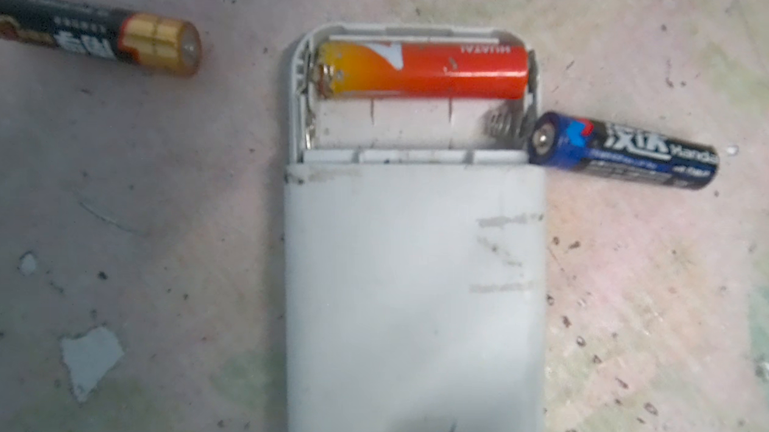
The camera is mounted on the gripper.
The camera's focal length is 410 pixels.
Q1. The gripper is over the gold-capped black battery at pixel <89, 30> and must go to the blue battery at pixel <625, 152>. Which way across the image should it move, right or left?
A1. right

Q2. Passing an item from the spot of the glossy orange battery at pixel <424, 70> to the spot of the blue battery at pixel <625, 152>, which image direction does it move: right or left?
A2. right

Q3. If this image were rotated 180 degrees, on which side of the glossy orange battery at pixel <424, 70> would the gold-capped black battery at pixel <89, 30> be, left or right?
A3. right

